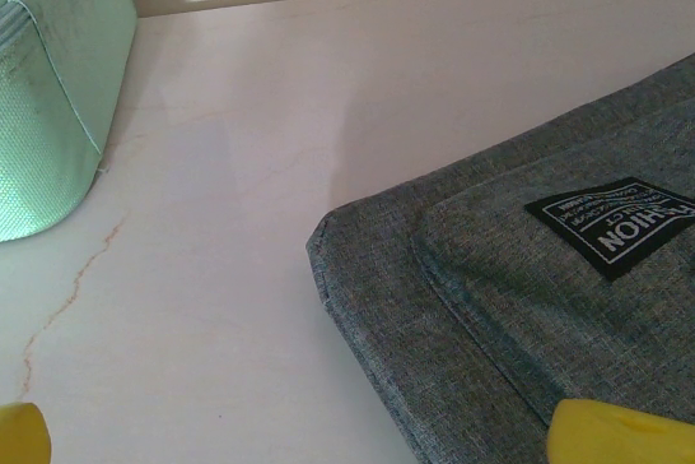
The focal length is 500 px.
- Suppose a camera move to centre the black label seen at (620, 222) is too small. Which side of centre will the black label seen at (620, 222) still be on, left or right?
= right
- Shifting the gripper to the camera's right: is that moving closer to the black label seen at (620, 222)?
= yes
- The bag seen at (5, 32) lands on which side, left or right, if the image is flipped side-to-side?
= right
